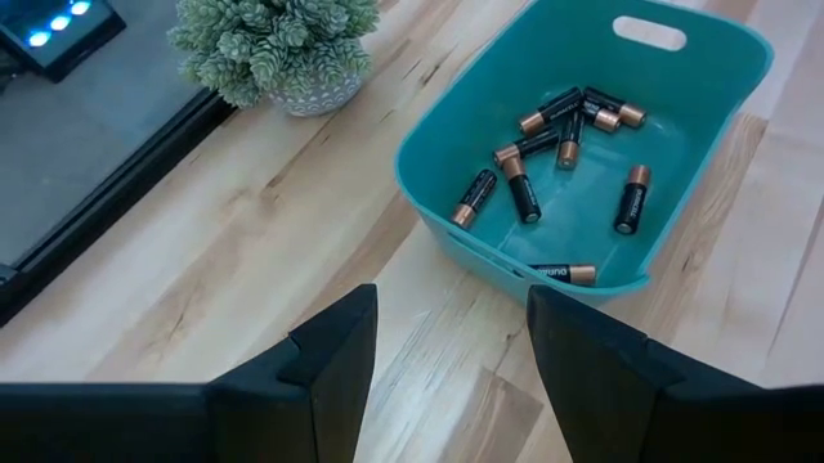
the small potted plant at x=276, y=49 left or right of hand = left
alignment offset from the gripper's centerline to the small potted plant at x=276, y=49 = left by 0.105 metres; up by 0.078 metres
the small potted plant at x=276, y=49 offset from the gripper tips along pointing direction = 0.209 metres
